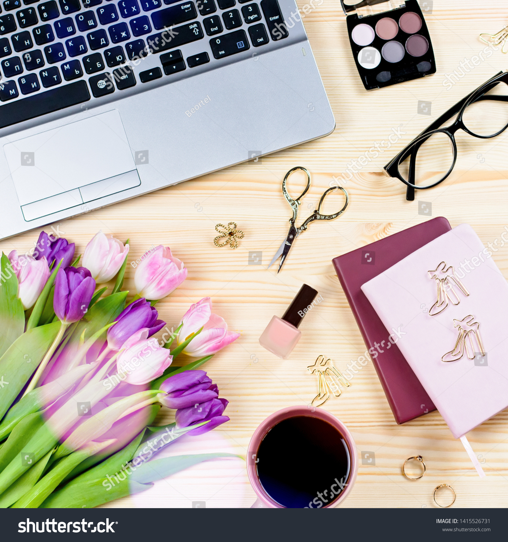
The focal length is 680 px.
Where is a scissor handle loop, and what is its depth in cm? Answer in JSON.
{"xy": [324, 216], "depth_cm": 60.7}
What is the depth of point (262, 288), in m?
0.607
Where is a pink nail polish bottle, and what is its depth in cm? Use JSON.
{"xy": [288, 325], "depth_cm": 57.6}
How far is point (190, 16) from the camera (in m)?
0.578
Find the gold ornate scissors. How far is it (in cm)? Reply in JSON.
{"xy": [308, 220], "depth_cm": 60.8}
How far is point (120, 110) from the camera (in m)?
0.584
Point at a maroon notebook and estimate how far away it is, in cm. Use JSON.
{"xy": [373, 327], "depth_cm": 58.3}
